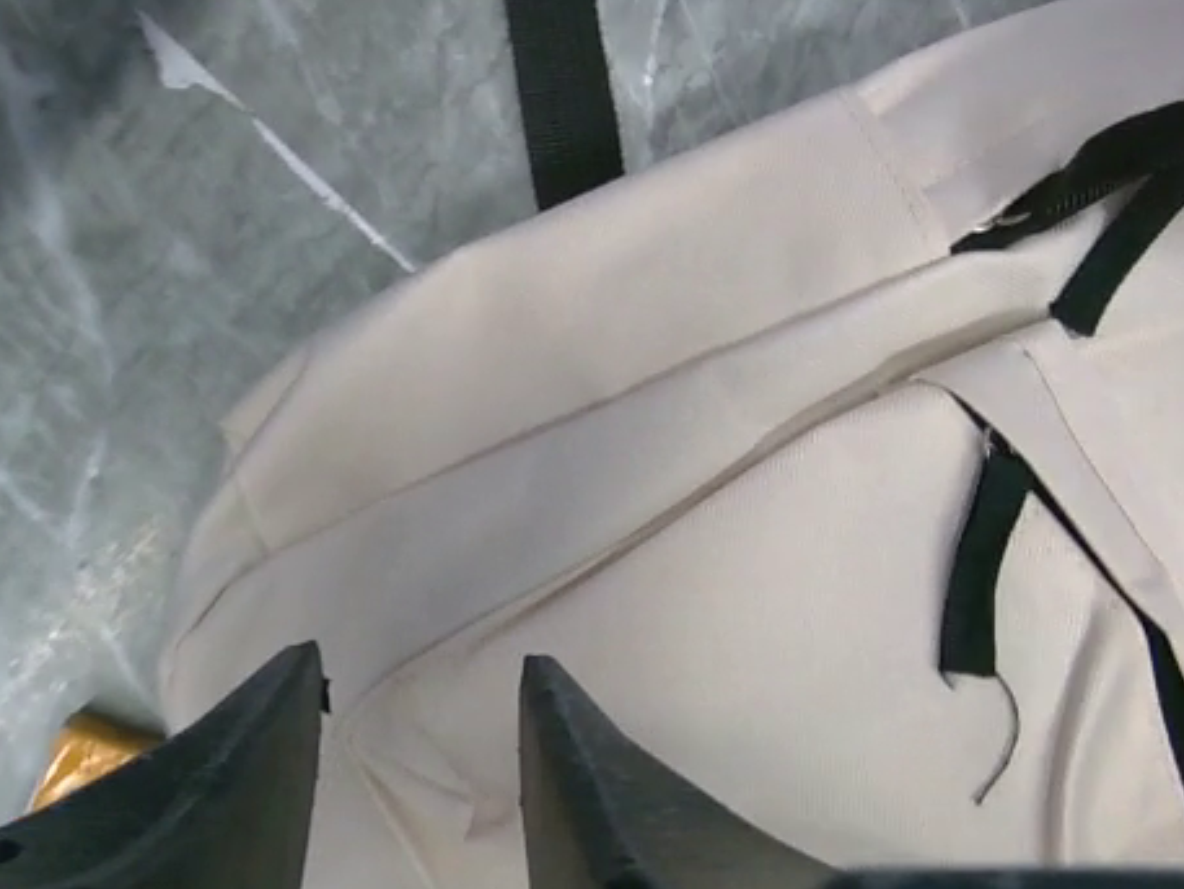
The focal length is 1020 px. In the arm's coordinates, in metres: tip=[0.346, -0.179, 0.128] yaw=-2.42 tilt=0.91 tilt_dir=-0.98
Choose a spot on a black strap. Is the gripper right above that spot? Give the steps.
Black strap: at (571, 125)
Spot straight below the gripper: (379, 640)
Gap right in the picture ~ 0.054 m
Gap up in the picture ~ 0.134 m
Picture right, in the arm's axes = (cos(yaw), sin(yaw)) = (cos(-2.42), sin(-2.42)) = (-0.751, -0.661)
Picture up, in the arm's axes = (-sin(yaw), cos(yaw)) = (0.661, -0.751)
Move = gap right * picture right + gap up * picture up = 0.054 * (-0.751, -0.661) + 0.134 * (0.661, -0.751) = (0.048, -0.136) m
New position = tip + move = (0.346, -0.179) + (0.048, -0.136) = (0.394, -0.315) m
Distance to move = sqrt(0.048**2 + (-0.136)**2) = 0.144 m
Lined up (within 0.02 m)? 0.144 >= 0.02, so no
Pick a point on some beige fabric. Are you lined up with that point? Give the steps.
Beige fabric: at (656, 444)
Spot straight below the gripper: (379, 640)
Gap right in the picture ~ 0.060 m
Gap up in the picture ~ 0.043 m
Picture right, in the arm's axes = (cos(yaw), sin(yaw)) = (cos(-2.42), sin(-2.42)) = (-0.751, -0.661)
Picture up, in the arm's axes = (-sin(yaw), cos(yaw)) = (0.661, -0.751)
Move = gap right * picture right + gap up * picture up = 0.060 * (-0.751, -0.661) + 0.043 * (0.661, -0.751) = (-0.017, -0.072) m
New position = tip + move = (0.346, -0.179) + (-0.017, -0.072) = (0.329, -0.251) m
Distance to move = sqrt((-0.017)**2 + (-0.072)**2) = 0.074 m
Lined up (within 0.02 m)? 0.074 >= 0.02, so no
